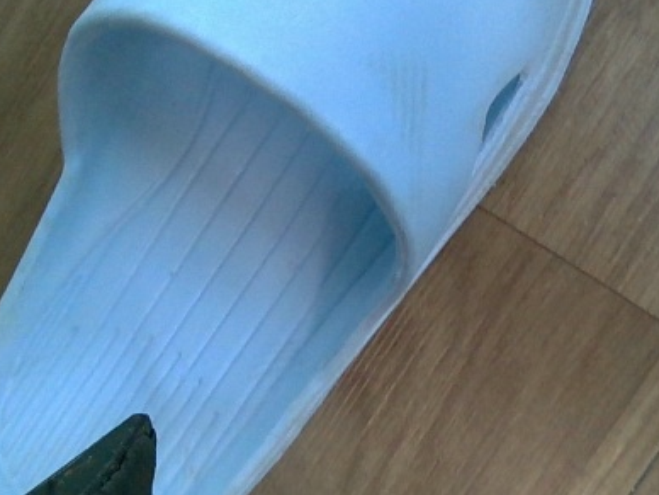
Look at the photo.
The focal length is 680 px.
Of the point at (653,194) and the point at (90,51), the one nearer the lens is the point at (90,51).
Of the point at (394,43) and the point at (41,174), the one nearer the lens is the point at (394,43).
Of the point at (180,181) and the point at (135,449), the one nearer the lens is the point at (135,449).
From the viewpoint of this photo, the point at (607,46) is 185 mm away.
distance from the point at (180,181) to the point at (41,174) is roughly 45 mm
Between the point at (135,449) and the point at (653,194), the distance is 158 mm.
